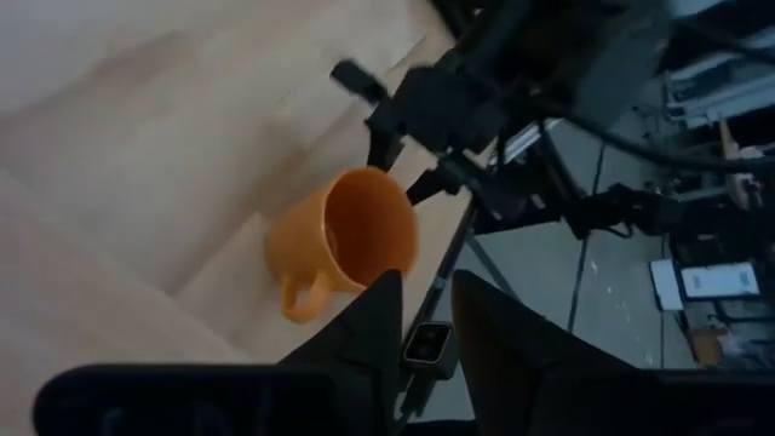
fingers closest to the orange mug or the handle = The handle
